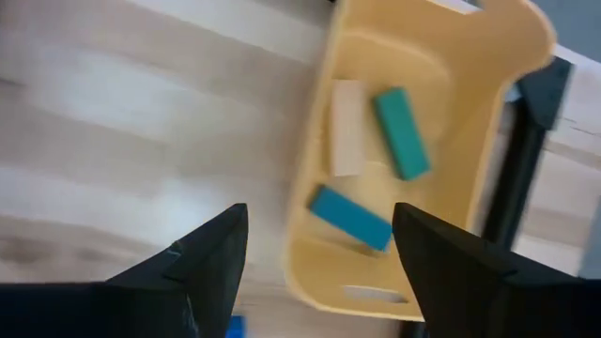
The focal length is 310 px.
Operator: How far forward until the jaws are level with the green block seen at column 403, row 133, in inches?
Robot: 5.5 inches from the fingertips.
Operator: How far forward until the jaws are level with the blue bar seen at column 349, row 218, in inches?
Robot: 4.5 inches from the fingertips.
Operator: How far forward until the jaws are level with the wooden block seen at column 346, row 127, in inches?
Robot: 5.3 inches from the fingertips.
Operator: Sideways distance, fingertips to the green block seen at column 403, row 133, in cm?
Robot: 7.1 centimeters to the right, more or less.
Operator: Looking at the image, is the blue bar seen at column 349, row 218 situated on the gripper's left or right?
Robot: Right, no doubt.
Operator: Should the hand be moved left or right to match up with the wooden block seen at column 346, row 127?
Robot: I'm going with right.
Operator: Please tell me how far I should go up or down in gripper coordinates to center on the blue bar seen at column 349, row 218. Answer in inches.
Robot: It's 2.5 inches down in the gripper's frame.
